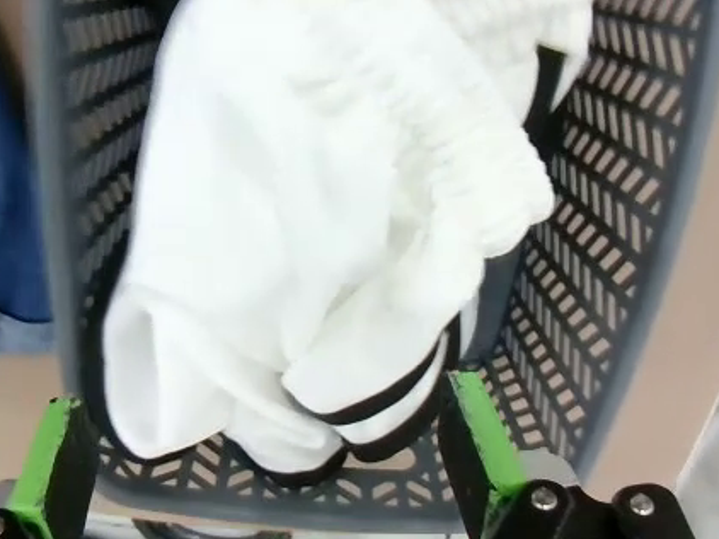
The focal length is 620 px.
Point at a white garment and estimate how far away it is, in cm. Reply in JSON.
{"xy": [338, 164], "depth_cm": 17.1}
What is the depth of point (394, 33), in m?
0.156
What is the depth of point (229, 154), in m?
0.180
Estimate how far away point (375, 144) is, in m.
0.166
